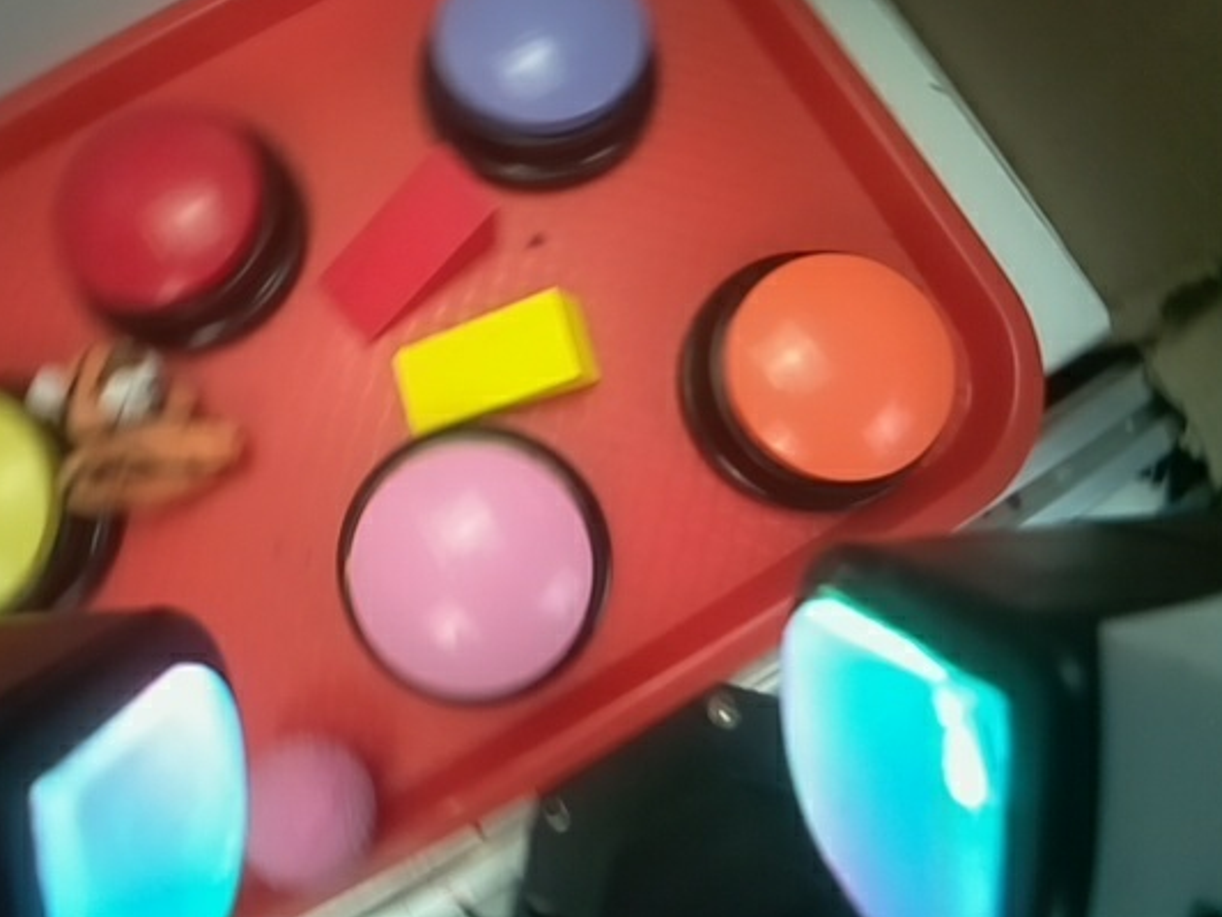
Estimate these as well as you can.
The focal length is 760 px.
width of the yellow block at <527, 352> in scene (m): 0.030
the yellow block at <527, 352> end-to-end length (m): 0.067
